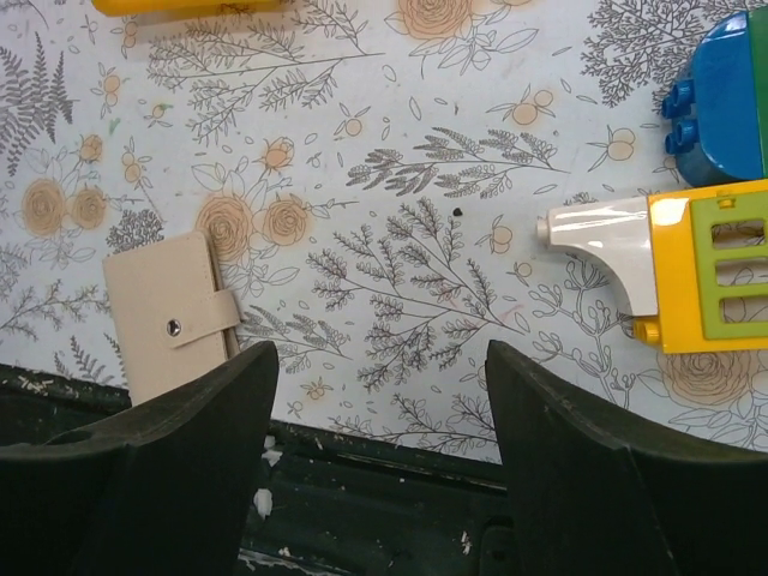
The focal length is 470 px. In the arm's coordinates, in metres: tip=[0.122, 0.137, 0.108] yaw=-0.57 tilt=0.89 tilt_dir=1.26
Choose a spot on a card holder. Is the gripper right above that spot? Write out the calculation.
Card holder: pixel (174, 318)
Going straight down, the gripper lands at: (438, 329)
Error right in the picture ≈ -0.149 m
Error up in the picture ≈ 0.003 m
Picture right, in the arm's axes = (cos(yaw), sin(yaw)) = (cos(-0.57), sin(-0.57)) = (0.842, -0.540)
Picture up, in the arm's axes = (-sin(yaw), cos(yaw)) = (0.540, 0.842)
Move = error right · picture right + error up · picture up = -0.149 · (0.842, -0.540) + 0.003 · (0.540, 0.842) = (-0.124, 0.083) m
New position = tip + move = (0.122, 0.137) + (-0.124, 0.083) = (-0.002, 0.220) m
Length of the move = √((-0.124)² + 0.083²) = 0.149 m
Lined up (within 0.02 m)? 0.149 ≥ 0.02, so no
